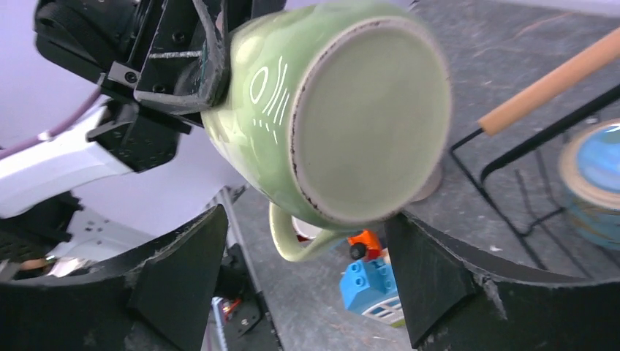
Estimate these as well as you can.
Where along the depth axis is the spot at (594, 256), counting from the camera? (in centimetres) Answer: The depth is 33.4cm.
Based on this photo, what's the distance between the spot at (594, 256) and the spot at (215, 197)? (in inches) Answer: I get 31.3in.
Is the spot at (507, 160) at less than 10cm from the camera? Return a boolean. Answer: False
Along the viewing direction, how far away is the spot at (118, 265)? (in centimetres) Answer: Estimated at 7.8cm.
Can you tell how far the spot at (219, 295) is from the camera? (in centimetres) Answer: 60.9cm from the camera.
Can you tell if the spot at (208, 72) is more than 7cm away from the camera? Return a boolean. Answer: True
